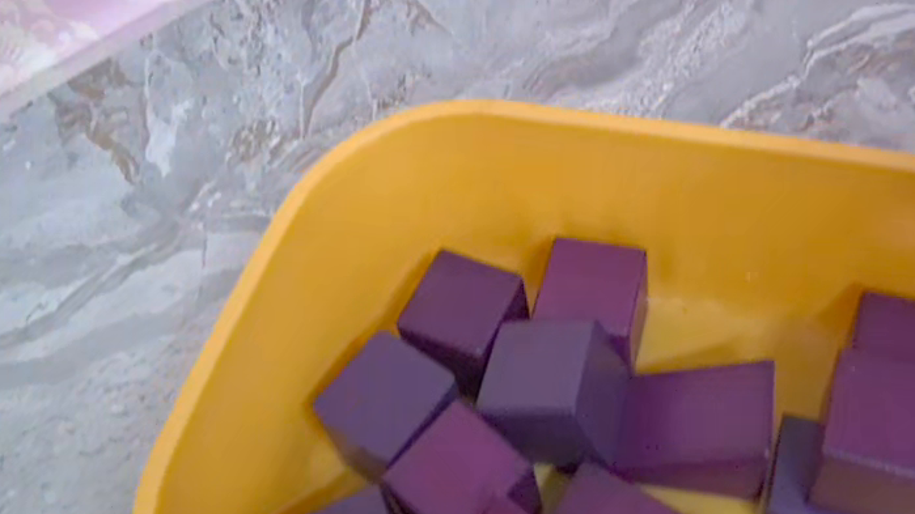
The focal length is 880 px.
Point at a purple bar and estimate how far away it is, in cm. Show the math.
Pixel: (700, 415)
Endpoints: (624, 411), (773, 432)
Span in pixels = sqrt((773 - 624)**2 + (432 - 411)**2) = 150 px
True span ~ 4.3 cm
Depth = focal length * true span / span in pixels = 880 * 4.3 / 150 = 25.2 cm
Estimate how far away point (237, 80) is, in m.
0.373
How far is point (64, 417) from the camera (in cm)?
29.1
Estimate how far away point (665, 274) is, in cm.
27.9
